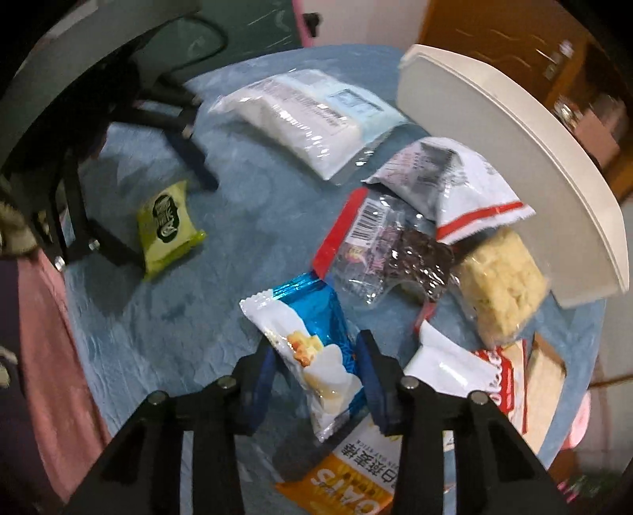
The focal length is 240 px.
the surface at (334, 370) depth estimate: 4.1 in
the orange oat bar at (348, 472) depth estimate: 3.3 in
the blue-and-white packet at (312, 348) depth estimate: 4.1 in
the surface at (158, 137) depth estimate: 7.6 in
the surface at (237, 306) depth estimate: 5.3 in
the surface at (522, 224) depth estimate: 6.3 in
